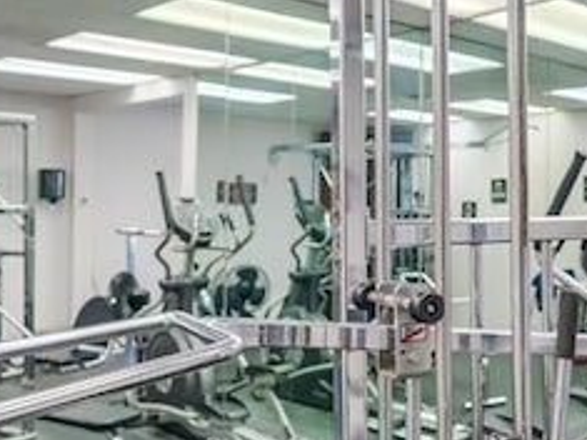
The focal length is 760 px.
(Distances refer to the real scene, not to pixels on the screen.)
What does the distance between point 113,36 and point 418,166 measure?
1.89 meters

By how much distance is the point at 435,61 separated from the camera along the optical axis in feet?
3.38

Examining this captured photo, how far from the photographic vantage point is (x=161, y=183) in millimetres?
4482

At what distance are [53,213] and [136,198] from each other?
440 millimetres

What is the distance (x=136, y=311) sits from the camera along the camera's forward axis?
181 inches

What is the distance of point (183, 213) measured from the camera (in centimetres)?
450

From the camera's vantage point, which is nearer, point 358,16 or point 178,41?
point 358,16

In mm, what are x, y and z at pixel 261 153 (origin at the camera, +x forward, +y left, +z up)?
(4383, 151, 371)

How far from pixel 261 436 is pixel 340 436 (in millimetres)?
3079

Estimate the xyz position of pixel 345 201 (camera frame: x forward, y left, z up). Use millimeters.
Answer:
(1324, -98, 32)

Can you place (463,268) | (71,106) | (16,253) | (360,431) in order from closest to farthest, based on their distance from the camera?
1. (360,431)
2. (463,268)
3. (16,253)
4. (71,106)

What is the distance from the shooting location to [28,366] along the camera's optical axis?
4003 millimetres

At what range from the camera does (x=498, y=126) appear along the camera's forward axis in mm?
3797

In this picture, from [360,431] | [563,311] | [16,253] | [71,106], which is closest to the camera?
[563,311]

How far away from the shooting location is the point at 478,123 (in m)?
4.08

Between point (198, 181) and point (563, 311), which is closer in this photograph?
point (563, 311)

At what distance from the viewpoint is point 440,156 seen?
100cm

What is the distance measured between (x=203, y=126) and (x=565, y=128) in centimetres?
206

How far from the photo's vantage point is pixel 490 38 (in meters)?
4.32

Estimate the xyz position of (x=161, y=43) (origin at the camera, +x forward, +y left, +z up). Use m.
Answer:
(4.63, 0.72, 1.02)

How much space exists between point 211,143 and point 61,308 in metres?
1.26

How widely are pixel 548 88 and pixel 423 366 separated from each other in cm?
350

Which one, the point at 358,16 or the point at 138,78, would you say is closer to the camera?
the point at 358,16
